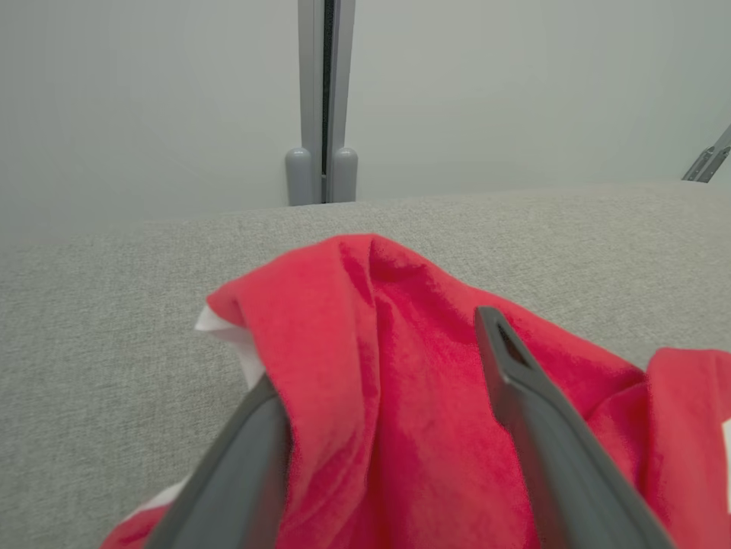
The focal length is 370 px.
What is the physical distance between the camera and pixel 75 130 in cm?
47.8

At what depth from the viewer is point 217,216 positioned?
0.282 m

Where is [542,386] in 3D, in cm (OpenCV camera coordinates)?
(3.5, 2.3, 7.3)

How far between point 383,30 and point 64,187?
0.469 metres

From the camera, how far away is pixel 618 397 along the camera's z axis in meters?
0.139

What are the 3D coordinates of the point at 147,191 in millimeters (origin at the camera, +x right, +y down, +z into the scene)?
(-310, -119, 565)

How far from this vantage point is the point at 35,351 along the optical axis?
189 millimetres

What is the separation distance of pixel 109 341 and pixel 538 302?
237 mm

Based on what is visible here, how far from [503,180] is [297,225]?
0.596m

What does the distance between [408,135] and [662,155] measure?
0.688m

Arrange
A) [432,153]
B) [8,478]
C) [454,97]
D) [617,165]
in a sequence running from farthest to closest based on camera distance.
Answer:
1. [617,165]
2. [432,153]
3. [454,97]
4. [8,478]

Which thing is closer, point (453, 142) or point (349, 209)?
point (349, 209)

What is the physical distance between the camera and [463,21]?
19.28 inches

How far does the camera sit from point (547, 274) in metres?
0.252

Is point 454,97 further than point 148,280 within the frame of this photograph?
Yes

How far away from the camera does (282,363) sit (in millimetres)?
84

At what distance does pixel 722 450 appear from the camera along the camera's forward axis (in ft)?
0.400

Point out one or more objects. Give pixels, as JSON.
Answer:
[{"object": "garment", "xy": [412, 428]}]
